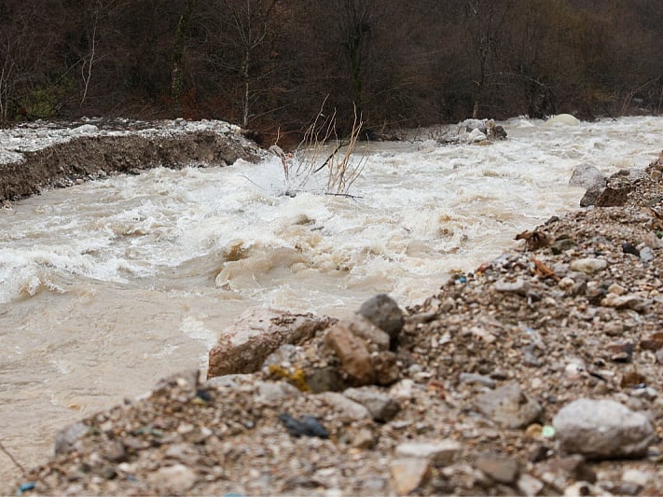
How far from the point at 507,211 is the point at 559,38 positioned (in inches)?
912

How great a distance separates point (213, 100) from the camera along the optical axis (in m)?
19.5

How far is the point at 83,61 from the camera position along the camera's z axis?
1863 centimetres

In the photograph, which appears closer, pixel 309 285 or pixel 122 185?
pixel 309 285

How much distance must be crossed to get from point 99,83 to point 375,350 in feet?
58.6

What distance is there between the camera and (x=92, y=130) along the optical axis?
44.1 ft

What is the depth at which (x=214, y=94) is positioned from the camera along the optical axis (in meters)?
20.0

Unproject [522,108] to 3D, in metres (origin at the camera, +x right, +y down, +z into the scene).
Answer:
(7.01, -5.13, 25.65)

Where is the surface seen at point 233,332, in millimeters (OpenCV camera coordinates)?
(-561, 481, 4008)

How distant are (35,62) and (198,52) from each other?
14.9ft

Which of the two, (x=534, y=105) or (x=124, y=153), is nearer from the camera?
(x=124, y=153)

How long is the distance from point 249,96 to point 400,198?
32.1 ft

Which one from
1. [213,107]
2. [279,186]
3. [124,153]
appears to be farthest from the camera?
[213,107]

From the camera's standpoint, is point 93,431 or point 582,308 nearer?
point 93,431

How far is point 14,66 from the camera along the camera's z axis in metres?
16.9

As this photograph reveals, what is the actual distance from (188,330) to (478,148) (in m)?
11.7

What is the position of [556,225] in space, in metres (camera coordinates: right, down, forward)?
(1.80, -0.19, 5.59)

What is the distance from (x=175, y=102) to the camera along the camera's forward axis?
60.7 feet

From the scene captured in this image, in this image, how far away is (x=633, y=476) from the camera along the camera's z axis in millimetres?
2271

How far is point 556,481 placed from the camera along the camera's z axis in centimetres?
225

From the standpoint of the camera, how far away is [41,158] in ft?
37.7

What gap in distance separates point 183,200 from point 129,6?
38.3 ft

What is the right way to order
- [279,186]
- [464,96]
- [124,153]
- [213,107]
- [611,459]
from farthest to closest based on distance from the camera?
[464,96] > [213,107] > [124,153] > [279,186] > [611,459]
